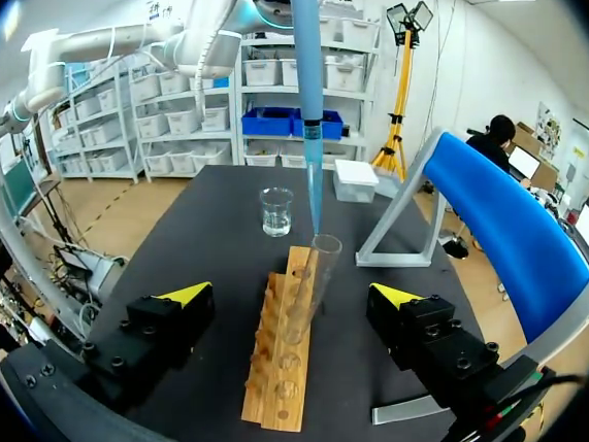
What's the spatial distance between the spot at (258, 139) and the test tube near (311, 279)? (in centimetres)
219cm
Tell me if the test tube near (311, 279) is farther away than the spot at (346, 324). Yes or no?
No
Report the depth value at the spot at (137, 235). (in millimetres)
1467mm
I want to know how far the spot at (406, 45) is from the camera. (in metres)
1.07m
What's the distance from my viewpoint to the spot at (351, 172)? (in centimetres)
56cm
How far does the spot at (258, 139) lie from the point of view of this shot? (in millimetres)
2121mm
